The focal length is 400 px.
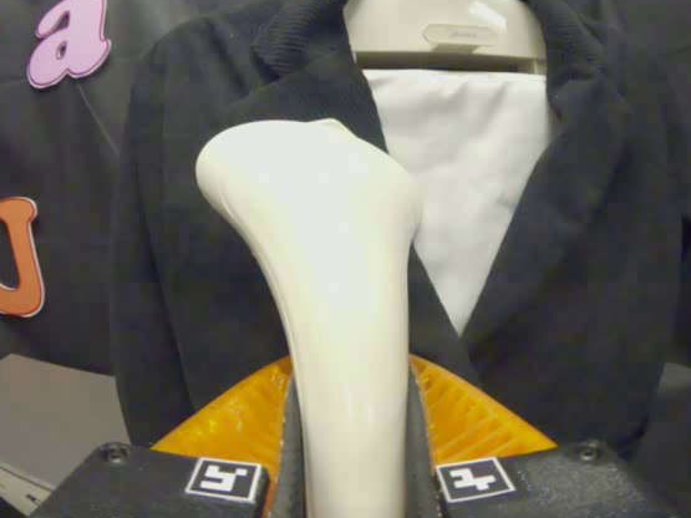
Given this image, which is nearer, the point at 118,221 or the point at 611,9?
the point at 118,221

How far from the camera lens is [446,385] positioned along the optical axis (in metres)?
0.120

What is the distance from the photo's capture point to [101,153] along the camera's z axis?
0.584 metres

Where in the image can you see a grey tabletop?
[31,411]

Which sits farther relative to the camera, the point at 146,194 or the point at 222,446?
the point at 146,194

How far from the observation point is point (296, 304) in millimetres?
122

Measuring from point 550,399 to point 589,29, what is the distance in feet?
0.972

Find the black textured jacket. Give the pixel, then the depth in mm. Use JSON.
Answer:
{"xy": [199, 243], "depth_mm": 193}

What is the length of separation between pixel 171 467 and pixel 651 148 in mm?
308

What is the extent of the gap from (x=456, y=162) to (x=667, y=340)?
0.223 meters

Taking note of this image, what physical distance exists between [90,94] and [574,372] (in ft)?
2.620

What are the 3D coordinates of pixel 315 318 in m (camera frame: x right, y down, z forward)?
(-0.009, 0.021, 0.119)

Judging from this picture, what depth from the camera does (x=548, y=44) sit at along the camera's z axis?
20.2 cm

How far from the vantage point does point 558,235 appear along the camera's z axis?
0.197 meters

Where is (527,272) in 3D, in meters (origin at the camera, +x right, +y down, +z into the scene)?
(0.098, 0.011, 0.202)

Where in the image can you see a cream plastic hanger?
(442, 13)

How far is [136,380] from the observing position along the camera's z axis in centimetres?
21.2

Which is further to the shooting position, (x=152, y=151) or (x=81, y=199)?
(x=81, y=199)

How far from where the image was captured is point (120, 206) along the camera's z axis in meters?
0.208

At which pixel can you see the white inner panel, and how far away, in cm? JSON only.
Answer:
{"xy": [467, 168], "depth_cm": 20.7}

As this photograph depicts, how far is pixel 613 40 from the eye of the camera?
20.6 centimetres
